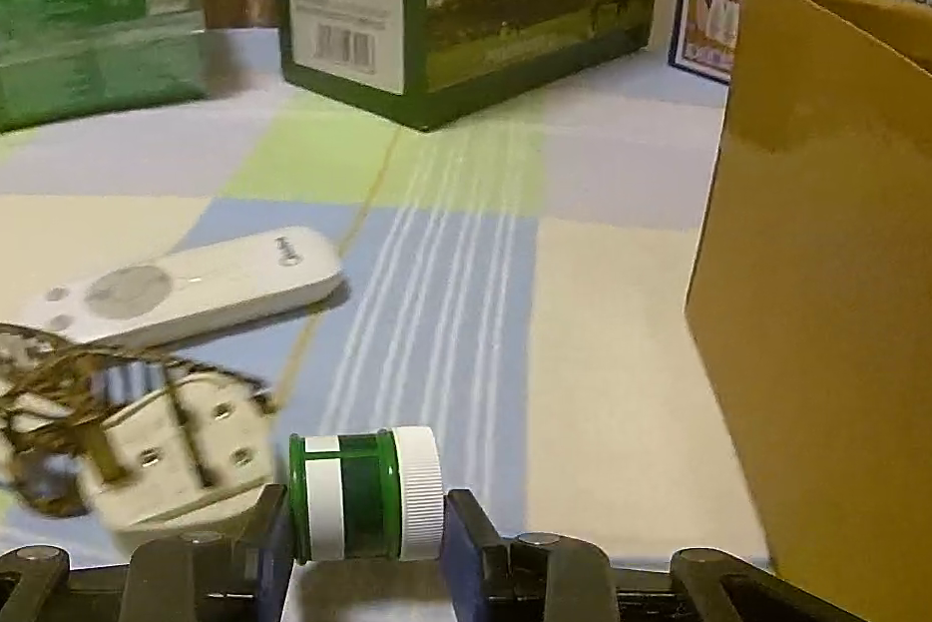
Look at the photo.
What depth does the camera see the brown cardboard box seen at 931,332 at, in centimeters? 10.6 centimeters
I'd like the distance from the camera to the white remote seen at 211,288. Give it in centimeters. 25.4 centimeters
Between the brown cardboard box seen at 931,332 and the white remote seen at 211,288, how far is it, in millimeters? 215 millimeters
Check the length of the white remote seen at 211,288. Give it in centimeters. 10.5 centimeters
